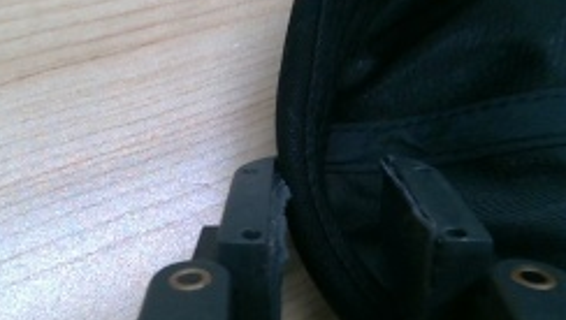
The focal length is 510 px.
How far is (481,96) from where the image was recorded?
115mm

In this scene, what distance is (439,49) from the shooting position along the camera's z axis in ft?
0.405

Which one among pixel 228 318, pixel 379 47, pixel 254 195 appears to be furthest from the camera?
pixel 379 47

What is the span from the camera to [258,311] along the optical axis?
7.4 centimetres

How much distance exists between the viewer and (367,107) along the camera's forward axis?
0.125m

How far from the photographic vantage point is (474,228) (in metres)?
0.075

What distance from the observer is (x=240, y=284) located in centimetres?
7.3

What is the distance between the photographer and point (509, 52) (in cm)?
11.4

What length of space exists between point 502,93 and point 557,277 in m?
0.055

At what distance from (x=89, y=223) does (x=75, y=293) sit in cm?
1.6

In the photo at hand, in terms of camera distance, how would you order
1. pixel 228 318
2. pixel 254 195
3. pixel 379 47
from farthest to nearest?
pixel 379 47
pixel 254 195
pixel 228 318

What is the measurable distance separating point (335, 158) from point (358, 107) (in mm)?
15

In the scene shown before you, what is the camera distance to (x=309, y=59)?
98mm

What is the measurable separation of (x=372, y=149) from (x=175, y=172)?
1.95 inches

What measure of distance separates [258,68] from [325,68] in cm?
4.9

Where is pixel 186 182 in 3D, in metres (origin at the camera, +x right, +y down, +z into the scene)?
(-0.024, 0.006, 0.128)

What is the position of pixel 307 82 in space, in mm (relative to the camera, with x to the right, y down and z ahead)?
(5, -15, 97)

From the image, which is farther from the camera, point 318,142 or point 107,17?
point 107,17

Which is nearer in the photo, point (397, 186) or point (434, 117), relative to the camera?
point (397, 186)

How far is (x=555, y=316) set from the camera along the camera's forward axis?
60mm

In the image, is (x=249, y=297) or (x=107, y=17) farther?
(x=107, y=17)

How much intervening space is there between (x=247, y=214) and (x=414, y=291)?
29 millimetres

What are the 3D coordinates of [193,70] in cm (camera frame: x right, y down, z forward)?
(-2.5, -2.5, 14.0)
